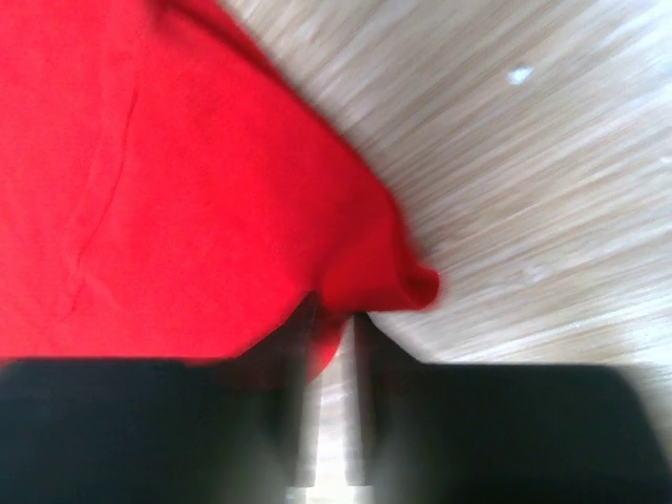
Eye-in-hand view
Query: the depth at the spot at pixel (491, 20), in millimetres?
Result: about 90 mm
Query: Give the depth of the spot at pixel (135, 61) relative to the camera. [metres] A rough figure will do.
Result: about 0.13 m
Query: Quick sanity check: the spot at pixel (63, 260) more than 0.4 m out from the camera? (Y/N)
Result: N
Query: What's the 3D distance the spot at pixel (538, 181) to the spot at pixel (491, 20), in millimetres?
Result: about 40 mm
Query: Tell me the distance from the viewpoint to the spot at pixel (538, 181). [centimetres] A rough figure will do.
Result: about 10 cm
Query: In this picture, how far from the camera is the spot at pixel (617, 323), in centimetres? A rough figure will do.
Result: about 12 cm
